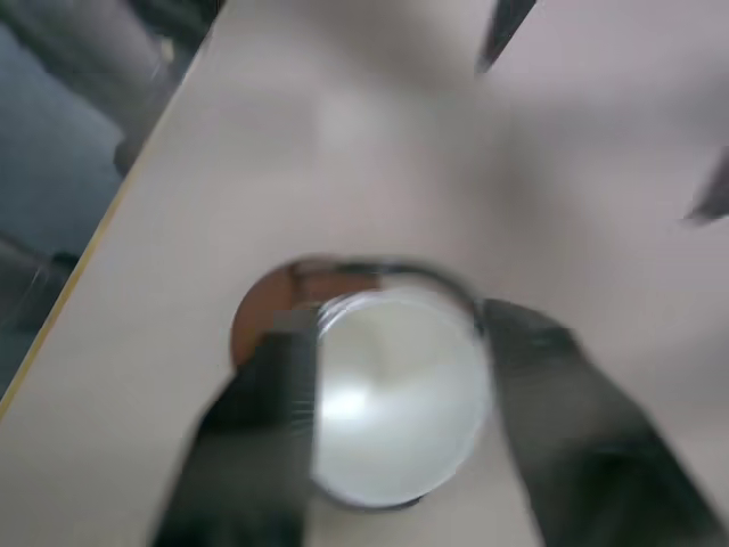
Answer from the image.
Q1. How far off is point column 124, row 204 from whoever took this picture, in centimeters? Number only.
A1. 25.1

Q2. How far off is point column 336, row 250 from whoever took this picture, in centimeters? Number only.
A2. 28.1

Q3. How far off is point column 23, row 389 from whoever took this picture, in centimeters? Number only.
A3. 23.4

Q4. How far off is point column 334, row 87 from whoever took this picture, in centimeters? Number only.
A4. 29.1

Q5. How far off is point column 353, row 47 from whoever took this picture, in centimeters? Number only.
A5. 29.6

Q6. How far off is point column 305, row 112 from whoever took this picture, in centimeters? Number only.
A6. 28.4

